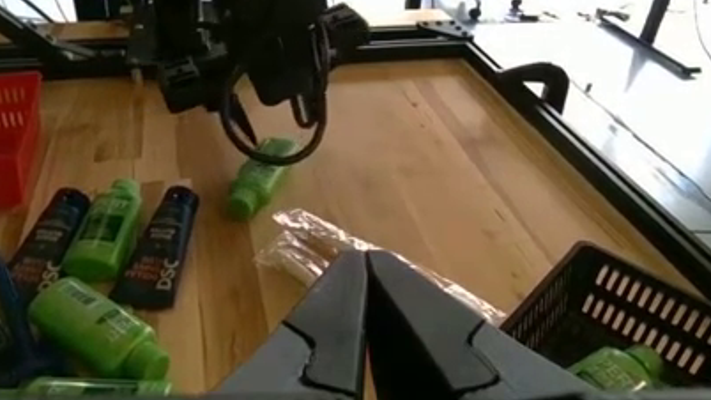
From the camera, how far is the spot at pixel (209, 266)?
42.1 cm
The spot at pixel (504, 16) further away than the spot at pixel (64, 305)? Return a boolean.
true
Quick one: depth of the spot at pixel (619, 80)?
281.7 cm
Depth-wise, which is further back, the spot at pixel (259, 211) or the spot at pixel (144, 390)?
the spot at pixel (259, 211)
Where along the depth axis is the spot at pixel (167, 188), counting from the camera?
49.1 cm
